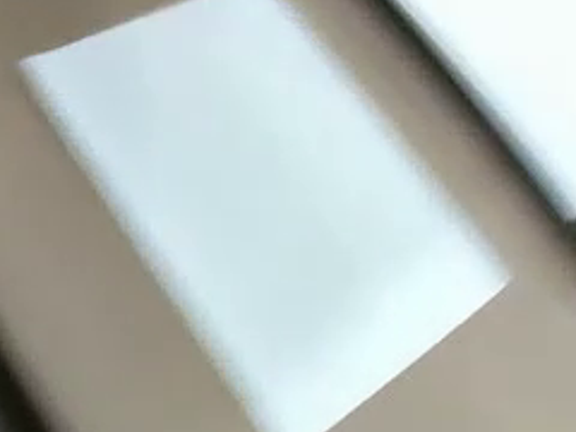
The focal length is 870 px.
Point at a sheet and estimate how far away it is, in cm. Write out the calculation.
Pixel: (315, 260)
Opposite edges: (144, 18), (398, 373)
Size in the image = sqrt((398 - 144)**2 + (373 - 18)**2) = 437 px
Physical size ~ 29.5 cm
Distance from the camera = focal length * physical size / size in the image = 870 * 29.5 / 437 = 58.7 cm
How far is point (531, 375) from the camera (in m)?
0.562
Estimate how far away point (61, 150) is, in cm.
52.4
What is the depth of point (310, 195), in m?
0.563
